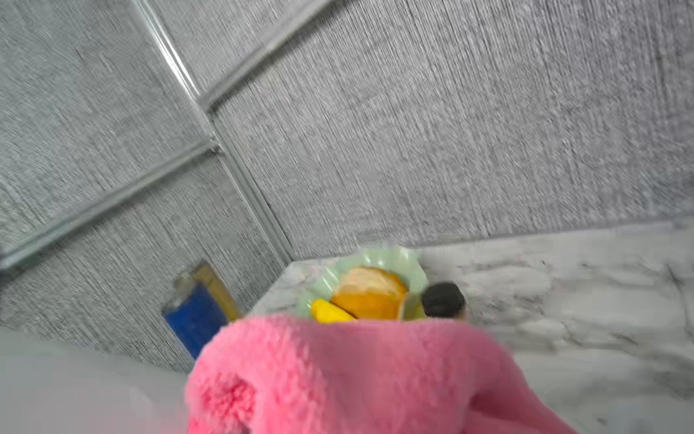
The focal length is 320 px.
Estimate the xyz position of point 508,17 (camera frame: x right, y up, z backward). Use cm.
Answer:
(20.8, 24.5, -46.4)

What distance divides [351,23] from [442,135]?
23.8 cm

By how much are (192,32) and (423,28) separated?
1.725ft

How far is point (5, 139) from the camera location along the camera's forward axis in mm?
491

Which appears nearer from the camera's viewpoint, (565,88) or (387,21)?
(565,88)

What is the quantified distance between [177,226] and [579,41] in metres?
0.762

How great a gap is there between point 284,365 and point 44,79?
2.597 feet

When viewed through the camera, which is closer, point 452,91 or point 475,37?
point 475,37

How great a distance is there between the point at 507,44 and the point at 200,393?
0.543 metres

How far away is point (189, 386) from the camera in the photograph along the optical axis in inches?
3.11

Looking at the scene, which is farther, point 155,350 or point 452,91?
point 155,350

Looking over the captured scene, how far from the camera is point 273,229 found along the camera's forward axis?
908 mm

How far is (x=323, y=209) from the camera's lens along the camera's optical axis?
32.53 inches

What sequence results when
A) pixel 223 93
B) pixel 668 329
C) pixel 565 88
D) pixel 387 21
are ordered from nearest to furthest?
pixel 668 329 → pixel 565 88 → pixel 387 21 → pixel 223 93

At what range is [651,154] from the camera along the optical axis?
1.535ft

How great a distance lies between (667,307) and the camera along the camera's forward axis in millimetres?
377

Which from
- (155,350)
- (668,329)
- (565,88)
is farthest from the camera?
(155,350)

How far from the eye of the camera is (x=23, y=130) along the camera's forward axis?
1.678 ft

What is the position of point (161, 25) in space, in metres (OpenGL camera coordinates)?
(-0.448, 0.428, -0.726)

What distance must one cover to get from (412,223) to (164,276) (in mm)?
555

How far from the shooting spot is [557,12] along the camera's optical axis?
44.0 cm

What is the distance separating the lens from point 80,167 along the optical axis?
0.573 metres

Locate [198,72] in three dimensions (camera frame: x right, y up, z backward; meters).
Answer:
(-0.372, 0.332, -0.759)
